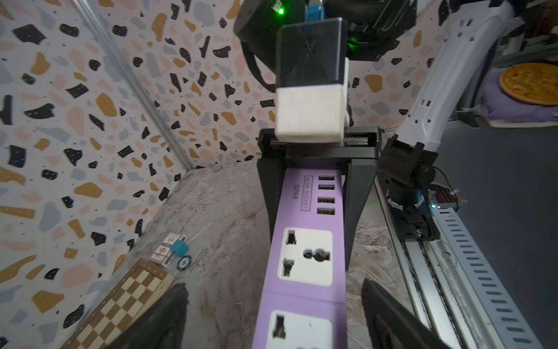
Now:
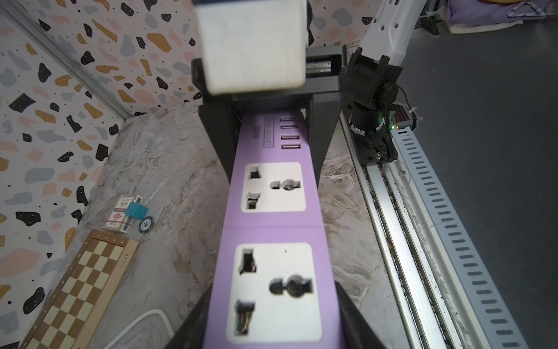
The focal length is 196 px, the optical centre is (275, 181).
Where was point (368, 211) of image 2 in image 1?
[407, 290]
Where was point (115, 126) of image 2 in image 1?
[179, 174]
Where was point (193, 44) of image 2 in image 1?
[253, 120]
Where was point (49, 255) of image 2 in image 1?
[99, 275]
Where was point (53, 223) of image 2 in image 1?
[112, 246]
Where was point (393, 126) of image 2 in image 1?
[434, 205]
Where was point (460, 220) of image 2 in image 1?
[527, 324]
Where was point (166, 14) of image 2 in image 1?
[238, 100]
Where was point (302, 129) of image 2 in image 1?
[338, 193]
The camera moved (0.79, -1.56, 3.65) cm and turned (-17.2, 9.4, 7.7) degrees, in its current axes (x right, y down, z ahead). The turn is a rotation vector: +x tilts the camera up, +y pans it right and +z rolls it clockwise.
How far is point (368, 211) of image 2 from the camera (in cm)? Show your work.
Same point in image 1: (407, 290)
Lens distortion: small, but non-square pixels can throw off triangulation
Depth by eye ≈ 36.5 cm
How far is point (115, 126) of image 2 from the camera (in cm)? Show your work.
Same point in image 1: (179, 174)
Lens distortion: small
Corrected for the turn = (179, 174) rotated by (17.2, -9.4, -7.7) degrees = (124, 126)
Shift in x = 124 - 115 = 9 px, too small to triangulate
Depth by eye ≈ 68.3 cm
